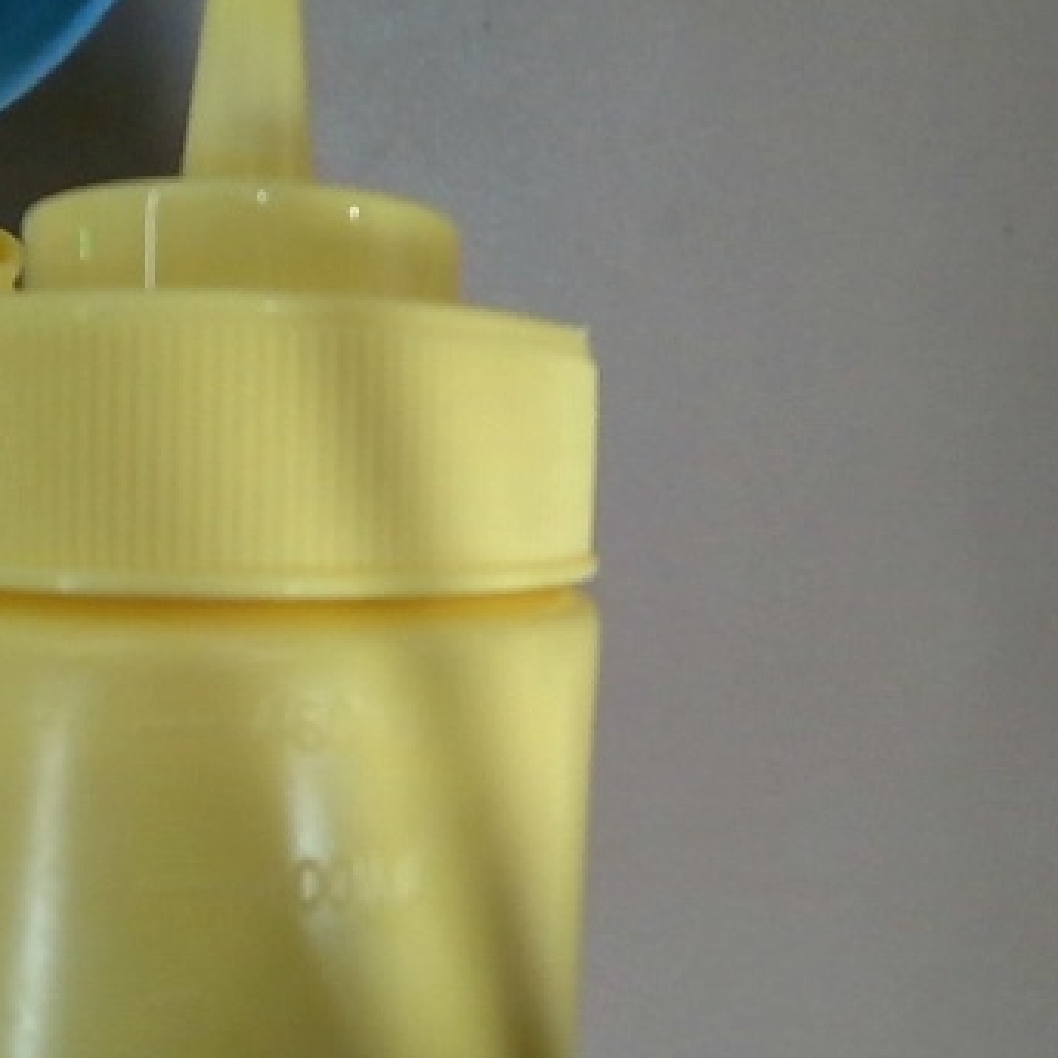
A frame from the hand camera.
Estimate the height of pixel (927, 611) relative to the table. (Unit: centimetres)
0.0 centimeters
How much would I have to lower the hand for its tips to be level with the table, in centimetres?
13.6 centimeters
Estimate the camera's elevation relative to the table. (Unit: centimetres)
26.2 centimeters
